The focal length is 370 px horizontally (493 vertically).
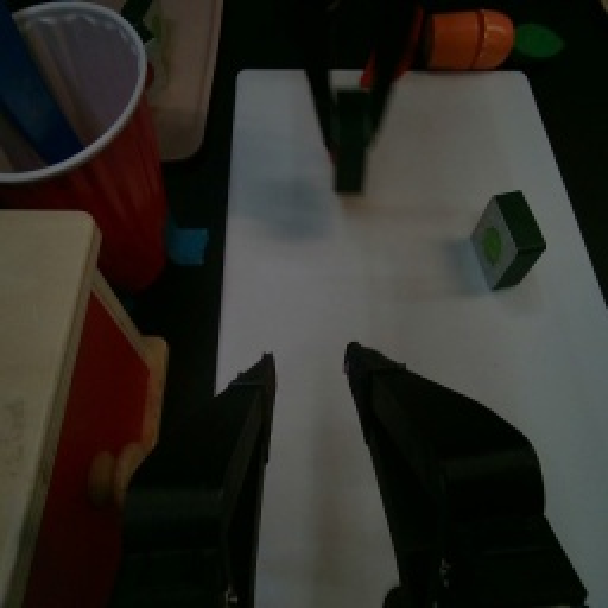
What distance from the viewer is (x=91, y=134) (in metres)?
0.23

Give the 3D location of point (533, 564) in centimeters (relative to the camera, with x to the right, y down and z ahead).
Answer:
(4.1, 3.4, 6.5)

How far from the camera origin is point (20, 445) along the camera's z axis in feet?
0.38

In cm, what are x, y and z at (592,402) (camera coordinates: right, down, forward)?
(17.6, 4.2, 22.1)

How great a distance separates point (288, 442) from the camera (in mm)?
212

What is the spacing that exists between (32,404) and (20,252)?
48 mm

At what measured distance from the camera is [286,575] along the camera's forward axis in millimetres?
189

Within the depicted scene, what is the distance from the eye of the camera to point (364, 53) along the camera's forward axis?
32.9cm

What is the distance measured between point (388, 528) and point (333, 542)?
3.0 centimetres

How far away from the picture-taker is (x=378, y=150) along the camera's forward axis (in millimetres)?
288

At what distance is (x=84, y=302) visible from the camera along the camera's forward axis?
139mm

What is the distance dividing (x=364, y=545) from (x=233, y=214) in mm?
182

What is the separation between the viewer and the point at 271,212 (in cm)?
26.7

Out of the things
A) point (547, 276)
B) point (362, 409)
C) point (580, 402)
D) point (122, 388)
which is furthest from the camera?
point (547, 276)

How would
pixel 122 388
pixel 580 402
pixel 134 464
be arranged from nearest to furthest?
pixel 134 464, pixel 122 388, pixel 580 402

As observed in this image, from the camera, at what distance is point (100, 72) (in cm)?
20.9

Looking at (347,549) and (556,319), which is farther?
(556,319)

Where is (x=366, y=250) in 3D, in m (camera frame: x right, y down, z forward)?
(0.044, -0.031, 0.257)

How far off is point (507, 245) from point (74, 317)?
230 mm

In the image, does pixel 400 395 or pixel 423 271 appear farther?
pixel 423 271

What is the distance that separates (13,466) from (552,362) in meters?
0.27

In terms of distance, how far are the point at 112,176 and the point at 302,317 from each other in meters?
0.12

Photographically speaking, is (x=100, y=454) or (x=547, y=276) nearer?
(x=100, y=454)
